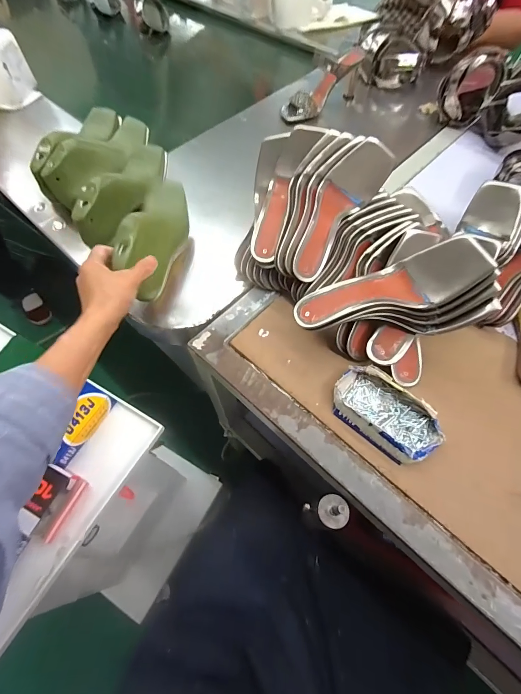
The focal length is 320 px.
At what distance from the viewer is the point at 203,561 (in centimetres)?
50.3

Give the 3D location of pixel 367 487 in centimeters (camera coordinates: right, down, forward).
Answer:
(12.5, 16.4, 38.0)

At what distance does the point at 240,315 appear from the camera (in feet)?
1.645

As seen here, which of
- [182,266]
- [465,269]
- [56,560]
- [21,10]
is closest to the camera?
[465,269]

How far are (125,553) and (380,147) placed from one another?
0.966 meters

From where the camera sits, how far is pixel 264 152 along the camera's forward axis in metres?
0.530

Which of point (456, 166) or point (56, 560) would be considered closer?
point (56, 560)

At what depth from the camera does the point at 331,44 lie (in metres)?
1.026

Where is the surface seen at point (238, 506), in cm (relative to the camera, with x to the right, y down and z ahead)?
(-4.0, 28.7, 58.3)

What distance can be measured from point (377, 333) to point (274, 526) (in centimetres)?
37.2

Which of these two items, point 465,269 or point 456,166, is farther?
point 456,166

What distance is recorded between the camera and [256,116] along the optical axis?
30.25 inches

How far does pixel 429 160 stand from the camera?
2.235 ft

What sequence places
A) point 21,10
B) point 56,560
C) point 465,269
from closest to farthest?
point 465,269, point 56,560, point 21,10

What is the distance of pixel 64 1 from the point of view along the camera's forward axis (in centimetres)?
121.6

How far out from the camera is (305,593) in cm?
50.6

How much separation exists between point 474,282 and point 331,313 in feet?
0.530

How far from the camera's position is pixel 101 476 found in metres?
0.479

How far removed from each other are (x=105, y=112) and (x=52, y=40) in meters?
1.416

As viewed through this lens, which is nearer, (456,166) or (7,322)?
(456,166)

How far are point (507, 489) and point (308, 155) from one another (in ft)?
1.688

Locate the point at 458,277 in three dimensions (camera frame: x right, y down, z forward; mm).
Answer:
(231, -81, 378)

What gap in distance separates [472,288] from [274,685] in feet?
1.837
